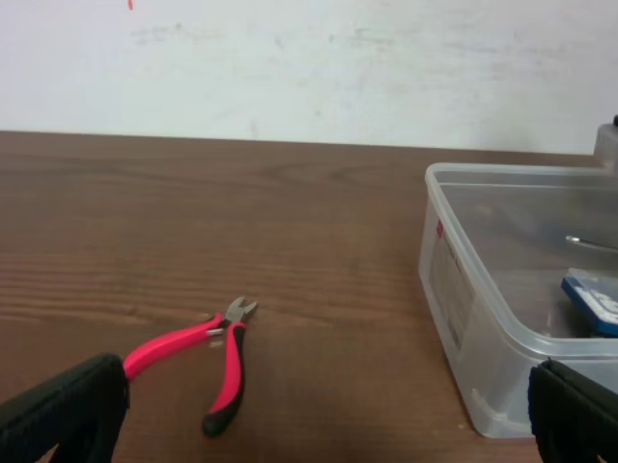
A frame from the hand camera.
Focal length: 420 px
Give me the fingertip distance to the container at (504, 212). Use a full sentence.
The container at (504, 212) lies roughly 11.8 inches from the fingertips.
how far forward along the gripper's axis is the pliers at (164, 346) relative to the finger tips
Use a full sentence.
The forward offset of the pliers at (164, 346) from the gripper's fingertips along the approach axis is 5.8 inches.
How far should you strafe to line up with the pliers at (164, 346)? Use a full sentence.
To line the gripper up with the pliers at (164, 346), it needs to move 4.4 inches left.
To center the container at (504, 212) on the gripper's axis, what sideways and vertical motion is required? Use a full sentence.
In the gripper's own frame, pointing the fingers straight at the container at (504, 212) calls for a shift of 5.7 inches right and 2.7 inches down.
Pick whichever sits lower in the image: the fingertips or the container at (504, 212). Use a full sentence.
The fingertips are lower in the image.
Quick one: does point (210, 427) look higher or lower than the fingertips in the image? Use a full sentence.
Point (210, 427) is lower in the image.
